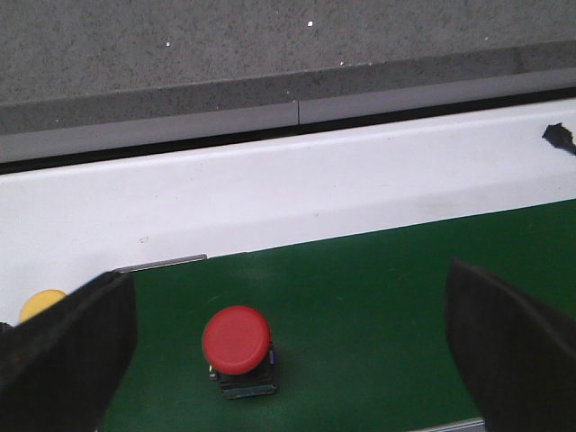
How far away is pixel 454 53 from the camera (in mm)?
462

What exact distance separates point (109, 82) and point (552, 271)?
44.0cm

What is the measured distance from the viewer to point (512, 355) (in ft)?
0.268

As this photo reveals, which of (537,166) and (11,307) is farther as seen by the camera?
(537,166)

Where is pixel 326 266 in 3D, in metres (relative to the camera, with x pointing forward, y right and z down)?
(0.353, 0.030, 0.057)

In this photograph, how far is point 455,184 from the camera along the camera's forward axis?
476 mm

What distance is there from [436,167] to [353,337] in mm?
247

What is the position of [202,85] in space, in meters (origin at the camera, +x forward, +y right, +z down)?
(0.454, -0.089, -0.114)

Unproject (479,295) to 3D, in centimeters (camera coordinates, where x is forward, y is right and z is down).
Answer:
(9.4, 4.0, 2.1)

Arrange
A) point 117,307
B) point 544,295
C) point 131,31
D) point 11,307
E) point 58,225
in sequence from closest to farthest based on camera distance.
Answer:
point 117,307
point 544,295
point 11,307
point 58,225
point 131,31

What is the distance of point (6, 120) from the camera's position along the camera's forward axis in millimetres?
461

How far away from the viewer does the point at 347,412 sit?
0.289 m

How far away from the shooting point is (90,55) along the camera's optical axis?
48.7 centimetres

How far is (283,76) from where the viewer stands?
1.501 ft

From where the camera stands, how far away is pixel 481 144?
1.668 ft

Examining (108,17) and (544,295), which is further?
(108,17)

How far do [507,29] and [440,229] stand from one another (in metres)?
0.260

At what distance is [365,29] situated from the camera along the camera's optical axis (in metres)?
0.492

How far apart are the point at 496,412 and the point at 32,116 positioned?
49.9 centimetres

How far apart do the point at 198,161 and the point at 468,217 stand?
0.983 feet

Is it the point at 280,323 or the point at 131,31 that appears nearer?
the point at 280,323

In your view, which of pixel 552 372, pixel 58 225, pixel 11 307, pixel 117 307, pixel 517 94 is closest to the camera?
pixel 552 372

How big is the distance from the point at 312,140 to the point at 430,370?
0.297 m
